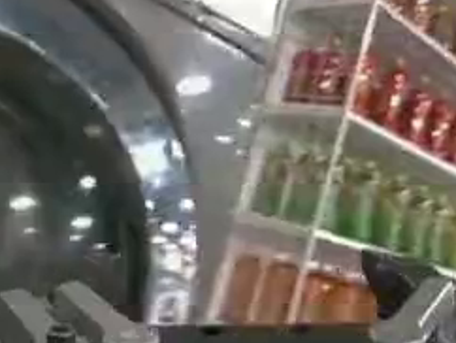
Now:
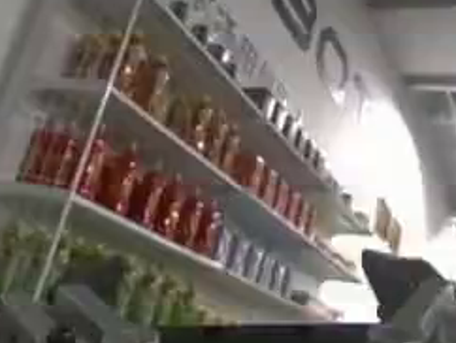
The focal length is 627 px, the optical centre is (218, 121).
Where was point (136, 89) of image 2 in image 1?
[401, 1]
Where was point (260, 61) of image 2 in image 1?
out of view
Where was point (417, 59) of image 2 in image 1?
out of view
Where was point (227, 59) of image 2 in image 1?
out of view
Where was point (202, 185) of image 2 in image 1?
out of view
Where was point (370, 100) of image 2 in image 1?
out of view
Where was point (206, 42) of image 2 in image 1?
out of view
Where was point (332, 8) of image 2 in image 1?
out of view
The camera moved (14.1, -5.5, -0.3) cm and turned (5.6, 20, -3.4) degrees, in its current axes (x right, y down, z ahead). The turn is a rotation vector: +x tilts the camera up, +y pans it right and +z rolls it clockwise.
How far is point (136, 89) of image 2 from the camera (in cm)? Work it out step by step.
Match in image 1: (401, 1)
Lens distortion: small
With the camera's turn undone = (401, 1) rotated by (-5.6, -20, 3.4) degrees = (181, 72)
Parallax in x = 181 - 136 = 45 px
Pixels from centre = 181 - 218 = -37 px
Depth = (focal length * move right - pixels from centre * move ahead) / parallax = (627 * 14.1 - (-37) * (-0.3)) / 45 = (8840.7 - 11.1) / 45 = 8829.6 / 45 = 196.2 cm
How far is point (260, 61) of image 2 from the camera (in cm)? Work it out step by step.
Match in image 1: out of view, so can't triangulate
Depth: about 349.0 cm
